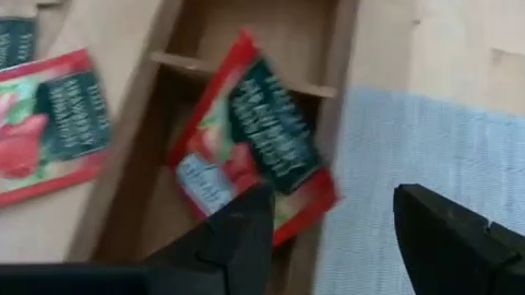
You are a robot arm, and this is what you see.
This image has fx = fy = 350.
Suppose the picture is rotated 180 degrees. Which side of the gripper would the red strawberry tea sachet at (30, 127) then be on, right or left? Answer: Right
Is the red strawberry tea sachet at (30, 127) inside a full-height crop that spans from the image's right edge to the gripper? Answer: No
